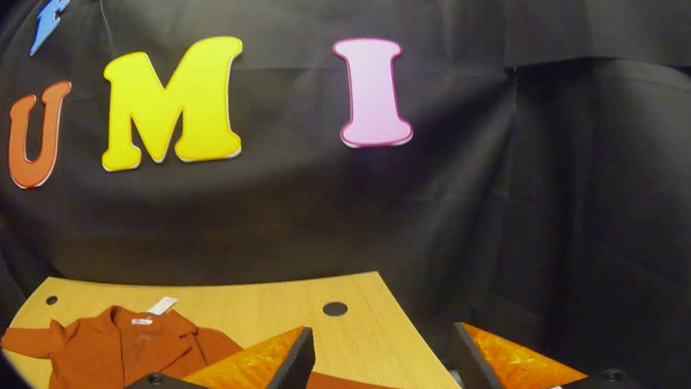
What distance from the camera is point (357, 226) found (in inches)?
27.40

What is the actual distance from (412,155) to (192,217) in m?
0.544

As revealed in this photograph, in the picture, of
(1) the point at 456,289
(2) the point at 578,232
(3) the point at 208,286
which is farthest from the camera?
(1) the point at 456,289

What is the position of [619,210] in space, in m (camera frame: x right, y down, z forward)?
(0.559, 0.034, 0.403)

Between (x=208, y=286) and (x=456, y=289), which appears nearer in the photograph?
(x=208, y=286)

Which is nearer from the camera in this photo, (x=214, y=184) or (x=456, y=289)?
(x=214, y=184)

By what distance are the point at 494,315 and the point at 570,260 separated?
1.214ft

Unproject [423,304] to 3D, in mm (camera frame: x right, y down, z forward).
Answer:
(225, 376, 796)

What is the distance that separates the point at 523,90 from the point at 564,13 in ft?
0.959

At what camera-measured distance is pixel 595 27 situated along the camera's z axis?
0.355m

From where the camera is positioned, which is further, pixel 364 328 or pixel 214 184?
pixel 214 184

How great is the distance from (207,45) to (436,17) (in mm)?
594

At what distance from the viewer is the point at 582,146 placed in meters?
0.488

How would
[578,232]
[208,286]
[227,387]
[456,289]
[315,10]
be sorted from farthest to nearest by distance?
[456,289]
[208,286]
[315,10]
[578,232]
[227,387]

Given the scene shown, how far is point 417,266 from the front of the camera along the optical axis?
76.2 cm

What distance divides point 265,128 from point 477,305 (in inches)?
34.53

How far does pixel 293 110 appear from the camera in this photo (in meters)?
0.607

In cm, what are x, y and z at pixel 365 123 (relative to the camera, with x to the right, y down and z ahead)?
(4.3, -18.3, 64.5)

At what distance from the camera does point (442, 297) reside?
0.810m

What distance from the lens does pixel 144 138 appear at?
54.0 centimetres

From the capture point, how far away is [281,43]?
1.893 feet

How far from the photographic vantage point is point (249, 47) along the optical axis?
56.2 centimetres
